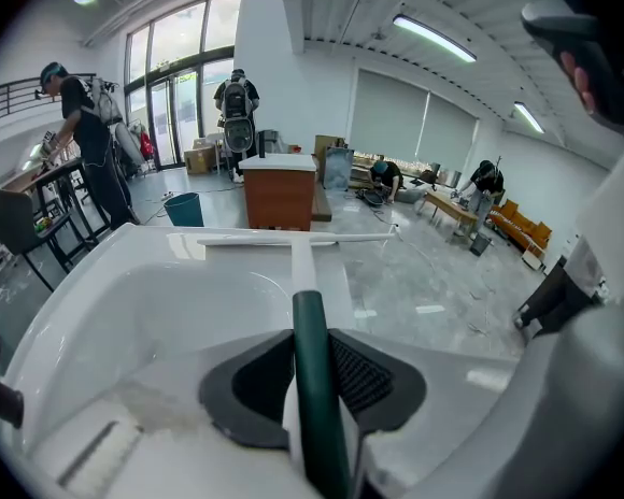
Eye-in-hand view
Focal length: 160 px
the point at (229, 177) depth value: 236 centimetres
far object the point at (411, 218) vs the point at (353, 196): the point at (353, 196)
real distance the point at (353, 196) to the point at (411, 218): 106 centimetres
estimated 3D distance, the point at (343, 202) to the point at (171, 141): 441 centimetres
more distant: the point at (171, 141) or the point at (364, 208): the point at (171, 141)
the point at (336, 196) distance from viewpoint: 268 centimetres
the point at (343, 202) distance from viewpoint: 246 centimetres
